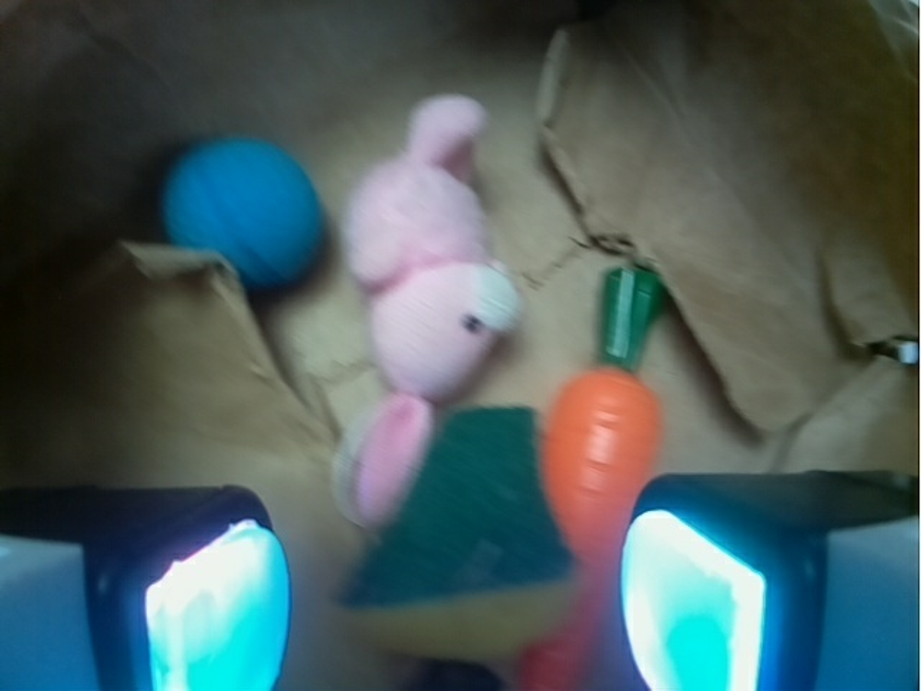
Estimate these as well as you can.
In this image, the depth of the green sponge is roughly 3.7 inches.
From the image, the width of the blue ball is estimated at 1.6 inches.
The direct distance between the blue ball located at (243, 209) and the pink plush bunny located at (432, 311) works out to 2.0 inches.
The camera sees the pink plush bunny at a depth of 4.4 inches.
